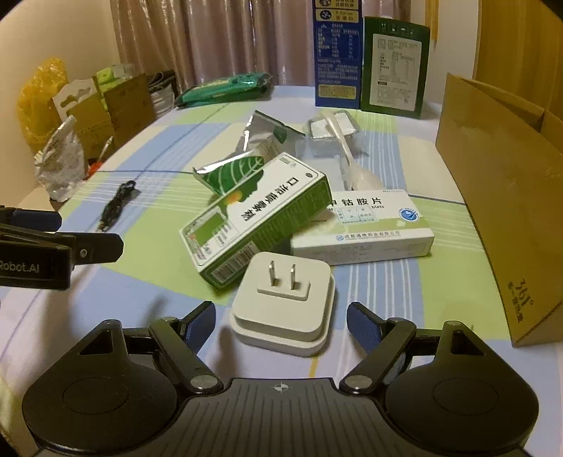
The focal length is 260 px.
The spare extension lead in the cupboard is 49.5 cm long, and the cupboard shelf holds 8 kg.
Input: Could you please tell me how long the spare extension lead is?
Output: The spare extension lead is 49.5 cm long.
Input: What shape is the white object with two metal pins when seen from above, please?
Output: It is roughly an octagon, like a square with its corners cut off.
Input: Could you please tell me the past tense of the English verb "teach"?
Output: Taught
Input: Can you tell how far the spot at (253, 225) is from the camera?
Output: about 17.9 cm
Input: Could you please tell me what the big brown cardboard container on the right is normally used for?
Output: Packing and storing things
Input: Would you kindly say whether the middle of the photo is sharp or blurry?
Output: Mostly sharp
